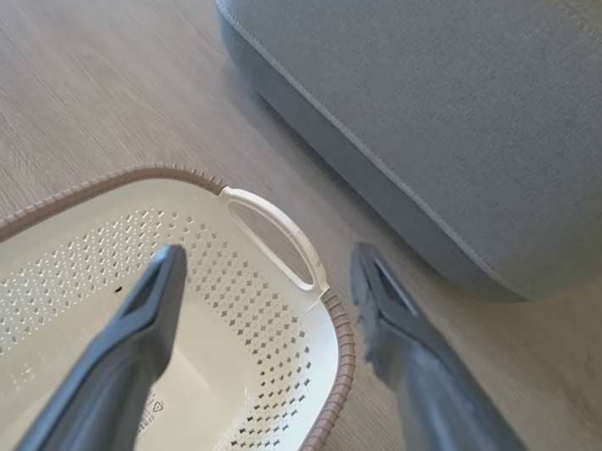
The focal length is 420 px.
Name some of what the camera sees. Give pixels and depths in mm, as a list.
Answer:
- grey seat (488,98): 378 mm
- basket (39,302): 320 mm

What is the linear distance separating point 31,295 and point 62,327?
62 millimetres

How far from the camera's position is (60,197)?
0.872 ft

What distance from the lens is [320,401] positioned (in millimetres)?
291

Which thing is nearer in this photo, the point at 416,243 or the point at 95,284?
the point at 95,284

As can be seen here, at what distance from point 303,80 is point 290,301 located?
27.1cm

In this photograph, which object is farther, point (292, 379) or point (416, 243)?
point (416, 243)

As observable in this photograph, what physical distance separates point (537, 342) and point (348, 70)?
1.553ft

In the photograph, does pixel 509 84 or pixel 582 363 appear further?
pixel 582 363

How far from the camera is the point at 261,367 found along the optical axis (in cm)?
40.3

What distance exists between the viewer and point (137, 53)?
57.5 centimetres

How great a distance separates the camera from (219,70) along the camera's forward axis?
627 mm

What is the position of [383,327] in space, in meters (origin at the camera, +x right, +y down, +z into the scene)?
(0.016, 0.020, 0.083)

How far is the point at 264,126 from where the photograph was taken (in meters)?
0.605

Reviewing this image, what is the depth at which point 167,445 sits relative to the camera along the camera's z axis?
0.353m

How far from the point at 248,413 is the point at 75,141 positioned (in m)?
0.357

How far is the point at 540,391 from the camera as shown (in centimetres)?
57.2

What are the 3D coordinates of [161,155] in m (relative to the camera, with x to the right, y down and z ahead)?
(-0.176, -0.088, 0.509)
